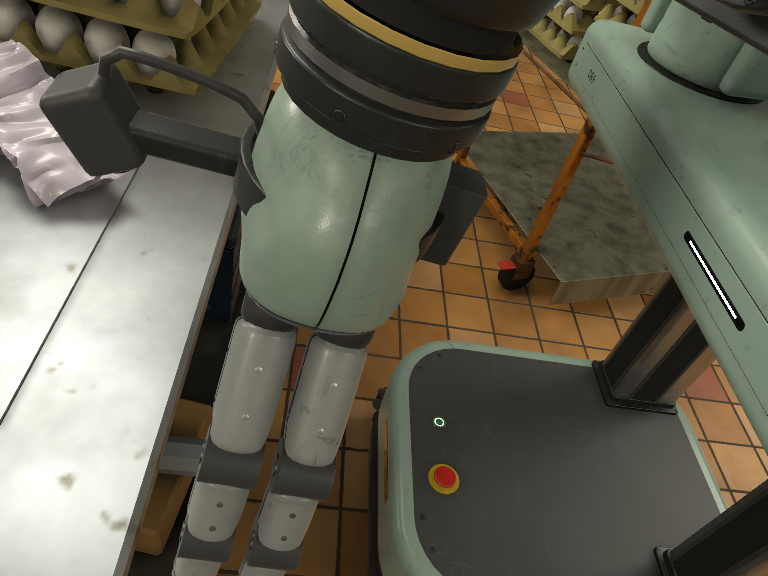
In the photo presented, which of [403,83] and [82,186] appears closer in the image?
[403,83]

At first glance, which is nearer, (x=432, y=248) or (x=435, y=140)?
(x=435, y=140)

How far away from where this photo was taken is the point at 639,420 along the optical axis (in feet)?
3.42

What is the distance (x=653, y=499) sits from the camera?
3.048 ft

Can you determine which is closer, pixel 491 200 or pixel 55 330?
pixel 55 330

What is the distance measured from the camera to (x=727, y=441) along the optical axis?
55.18 inches

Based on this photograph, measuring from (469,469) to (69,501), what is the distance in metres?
0.67

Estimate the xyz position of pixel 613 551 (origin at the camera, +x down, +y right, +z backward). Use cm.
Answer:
(38.1, 33.2, -85.1)

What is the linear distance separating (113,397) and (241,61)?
0.51 meters

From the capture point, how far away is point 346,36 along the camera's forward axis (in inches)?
4.98

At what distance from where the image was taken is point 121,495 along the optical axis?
1.076 ft

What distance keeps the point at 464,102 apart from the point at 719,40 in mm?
592

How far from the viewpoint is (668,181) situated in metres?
0.53

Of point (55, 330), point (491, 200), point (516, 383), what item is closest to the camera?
point (55, 330)

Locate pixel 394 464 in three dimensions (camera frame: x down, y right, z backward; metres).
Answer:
(0.265, 0.016, -0.885)

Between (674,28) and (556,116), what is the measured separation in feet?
6.57

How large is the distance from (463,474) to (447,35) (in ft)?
2.75

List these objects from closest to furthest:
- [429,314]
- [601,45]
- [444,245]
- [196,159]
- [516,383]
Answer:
[196,159] → [444,245] → [601,45] → [516,383] → [429,314]

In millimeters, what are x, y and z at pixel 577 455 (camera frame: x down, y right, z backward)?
(273, 315, -958)

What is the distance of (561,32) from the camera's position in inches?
57.87

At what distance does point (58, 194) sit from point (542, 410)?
31.99 inches

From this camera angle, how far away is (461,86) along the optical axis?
0.13 meters

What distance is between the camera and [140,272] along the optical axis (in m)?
0.45
